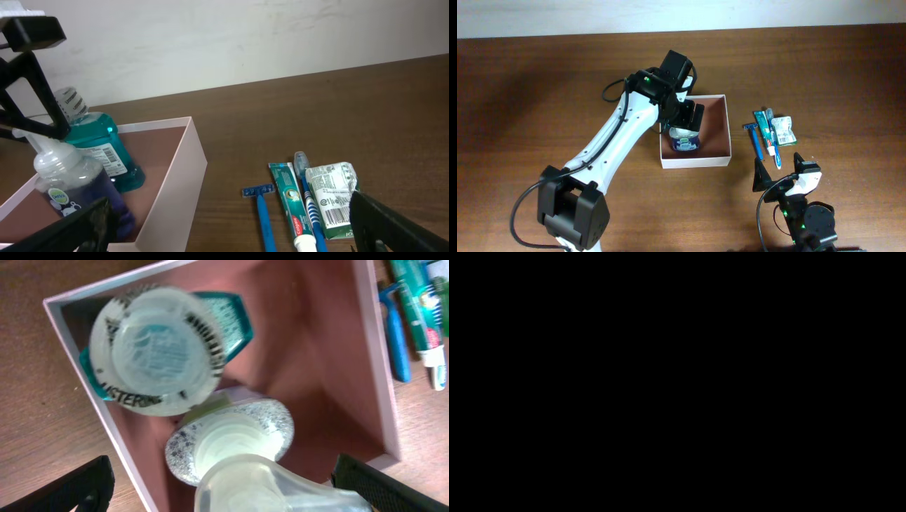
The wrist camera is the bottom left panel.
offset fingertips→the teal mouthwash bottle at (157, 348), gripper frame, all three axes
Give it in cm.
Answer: Left by 1.4 cm; up by 5.7 cm; back by 1.9 cm.
